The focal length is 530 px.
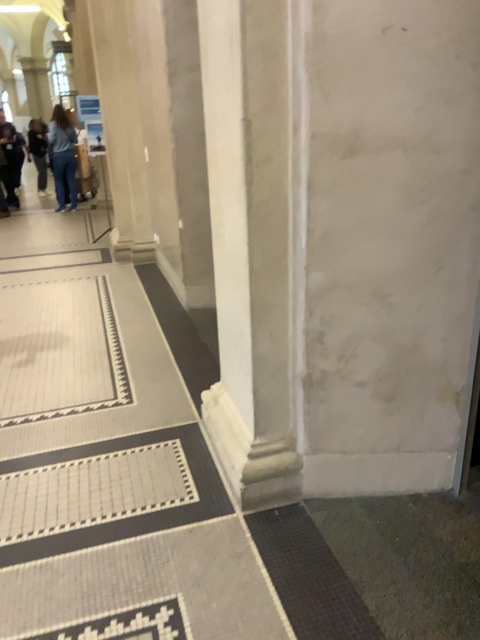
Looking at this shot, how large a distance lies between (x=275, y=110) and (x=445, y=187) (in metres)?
0.63

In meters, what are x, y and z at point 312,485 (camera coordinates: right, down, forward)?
(0.30, 0.69, 2.21)

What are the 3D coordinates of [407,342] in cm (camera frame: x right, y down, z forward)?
(62, 9, 199)

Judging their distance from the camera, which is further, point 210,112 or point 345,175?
point 210,112

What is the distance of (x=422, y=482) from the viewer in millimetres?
2223

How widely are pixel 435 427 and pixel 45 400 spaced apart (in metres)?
2.15

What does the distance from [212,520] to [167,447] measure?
57cm

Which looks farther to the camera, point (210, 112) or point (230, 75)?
point (210, 112)

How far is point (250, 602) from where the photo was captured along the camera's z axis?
175 cm

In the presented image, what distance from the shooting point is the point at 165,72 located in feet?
12.9

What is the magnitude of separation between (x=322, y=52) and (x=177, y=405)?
199 cm

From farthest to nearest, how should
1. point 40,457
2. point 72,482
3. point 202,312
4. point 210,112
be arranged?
point 202,312 > point 40,457 > point 72,482 > point 210,112

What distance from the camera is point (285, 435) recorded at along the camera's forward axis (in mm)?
2186

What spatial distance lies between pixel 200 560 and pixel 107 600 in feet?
1.11

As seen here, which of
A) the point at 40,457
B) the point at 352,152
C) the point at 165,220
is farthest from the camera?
the point at 165,220

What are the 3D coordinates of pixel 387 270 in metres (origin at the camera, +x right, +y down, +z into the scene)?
(0.52, -0.17, 1.89)

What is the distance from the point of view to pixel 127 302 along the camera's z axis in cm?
477

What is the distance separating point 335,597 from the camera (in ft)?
5.76

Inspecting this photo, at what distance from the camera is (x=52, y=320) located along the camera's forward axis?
4.39 meters

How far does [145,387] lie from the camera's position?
10.6ft

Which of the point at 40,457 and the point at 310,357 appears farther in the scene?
the point at 40,457

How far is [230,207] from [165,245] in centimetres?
296

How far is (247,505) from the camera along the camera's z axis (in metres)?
2.15
